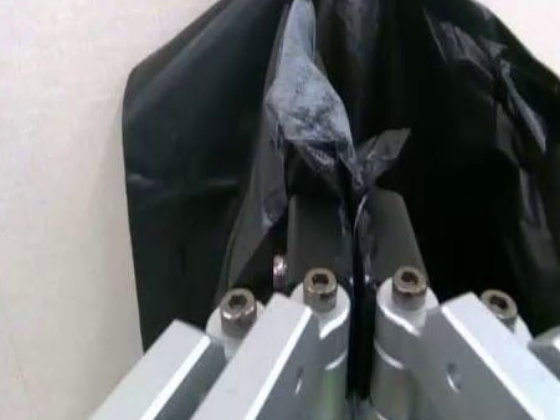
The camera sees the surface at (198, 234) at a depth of 24.4 cm.
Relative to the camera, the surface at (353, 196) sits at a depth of 11.6 cm.
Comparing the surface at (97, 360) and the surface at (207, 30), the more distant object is the surface at (97, 360).
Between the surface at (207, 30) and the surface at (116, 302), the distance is 15.0 cm.
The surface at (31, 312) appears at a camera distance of 26.2 cm.
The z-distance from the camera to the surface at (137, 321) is 28.7 cm.
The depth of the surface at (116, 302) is 27.8 cm.
